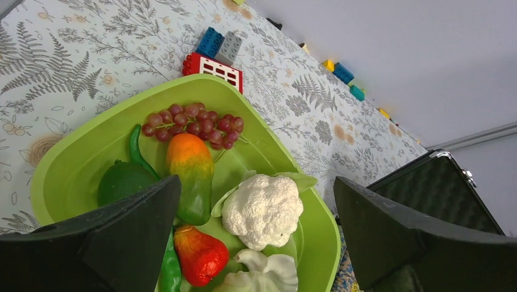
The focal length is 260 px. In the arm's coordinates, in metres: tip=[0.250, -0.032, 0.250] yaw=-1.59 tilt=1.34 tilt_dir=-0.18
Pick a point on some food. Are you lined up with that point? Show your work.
Food: pixel (203, 253)
Spot straight below the gripper: (147, 226)
Gap right in the image ≈ 0.057 m
Gap up in the image ≈ -0.032 m
Image right, in the arm's axes = (cos(yaw), sin(yaw)) = (cos(-1.59), sin(-1.59)) = (-0.019, -1.000)
Image up, in the arm's axes = (-sin(yaw), cos(yaw)) = (1.000, -0.019)
Move = gap right × image right + gap up × image up = 0.057 × (-0.019, -1.000) + (-0.032) × (1.000, -0.019) = (-0.033, -0.056) m
Target = tip + move = (0.250, -0.032) + (-0.033, -0.056) = (0.217, -0.088) m
Length of the move = √((-0.033)² + (-0.056)²) = 0.065 m
Lined up (within 0.02 m)? 0.065 ≥ 0.02, so no
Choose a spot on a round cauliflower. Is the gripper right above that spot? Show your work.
Round cauliflower: pixel (263, 208)
Spot straight below the gripper: (147, 226)
Gap right in the image ≈ 0.122 m
Gap up in the image ≈ 0.024 m
Image right, in the arm's axes = (cos(yaw), sin(yaw)) = (cos(-1.59), sin(-1.59)) = (-0.019, -1.000)
Image up, in the arm's axes = (-sin(yaw), cos(yaw)) = (1.000, -0.019)
Move = gap right × image right + gap up × image up = 0.122 × (-0.019, -1.000) + 0.024 × (1.000, -0.019) = (0.022, -0.122) m
Target = tip + move = (0.250, -0.032) + (0.022, -0.122) = (0.272, -0.154) m
Length of the move = √(0.022² + (-0.122)²) = 0.124 m
Lined up (within 0.02 m)? 0.124 ≥ 0.02, so no
